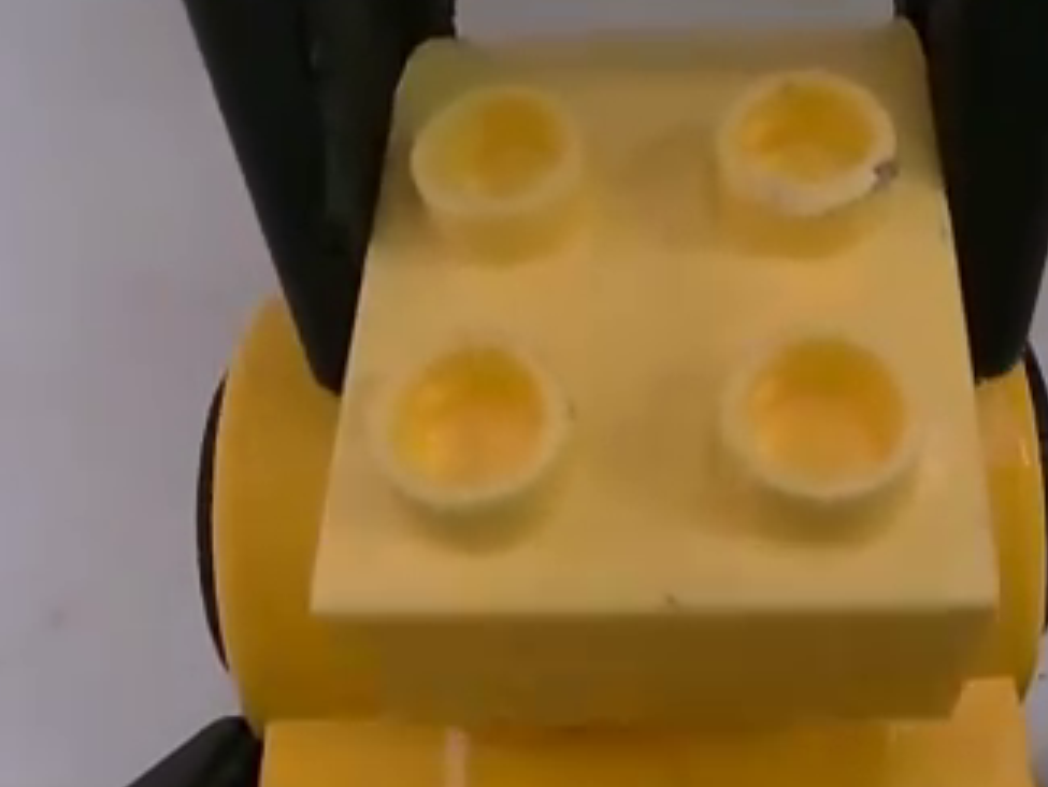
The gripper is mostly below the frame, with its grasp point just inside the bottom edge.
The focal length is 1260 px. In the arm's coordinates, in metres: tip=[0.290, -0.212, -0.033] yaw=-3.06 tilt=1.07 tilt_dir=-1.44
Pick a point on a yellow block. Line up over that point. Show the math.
Yellow block: pixel (656, 466)
Going straight down, the gripper lands at: (672, 781)
Error right in the image ≈ 0.002 m
Error up in the image ≈ 0.004 m
Image right, in the arm's axes = (cos(yaw), sin(yaw)) = (cos(-3.06), sin(-3.06)) = (-0.997, -0.082)
Image up, in the arm's axes = (-sin(yaw), cos(yaw)) = (0.082, -0.997)
Move = error right × image right + error up × image up = 0.002 × (-0.997, -0.082) + 0.004 × (0.082, -0.997) = (-0.002, -0.004) m
New position = tip + move = (0.290, -0.212) + (-0.002, -0.004) = (0.288, -0.216) m
Distance to move = √((-0.002)² + (-0.004)²) = 0.004 m
Lined up already (within 0.02 m)? 0.004 < 0.02, so yes
